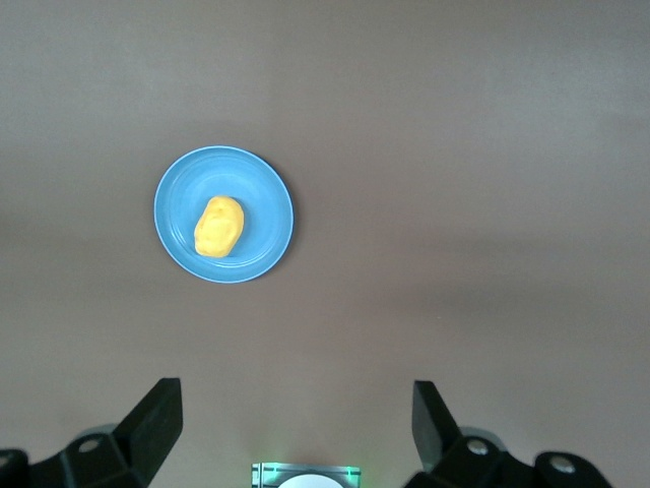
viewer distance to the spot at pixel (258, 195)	0.57 metres
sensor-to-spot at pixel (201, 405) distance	0.67 metres
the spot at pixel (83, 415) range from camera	0.68 metres
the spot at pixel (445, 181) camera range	0.57 metres
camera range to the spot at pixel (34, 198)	0.58 metres
